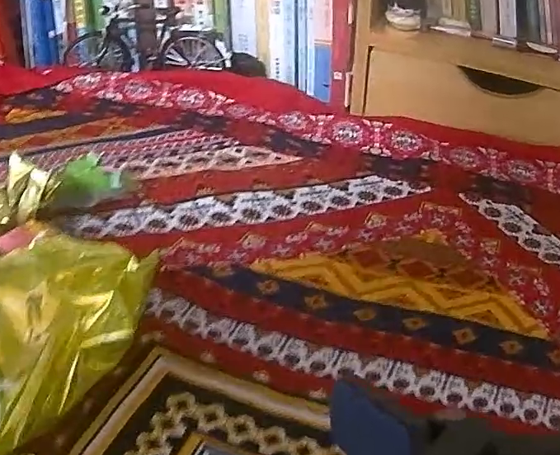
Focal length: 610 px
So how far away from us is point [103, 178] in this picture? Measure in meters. 0.41 meters
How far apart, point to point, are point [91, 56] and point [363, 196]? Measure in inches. 13 inches
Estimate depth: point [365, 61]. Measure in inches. 21 inches
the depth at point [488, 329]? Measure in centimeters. 37 centimeters
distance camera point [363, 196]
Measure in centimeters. 47 centimeters
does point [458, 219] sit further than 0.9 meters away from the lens no
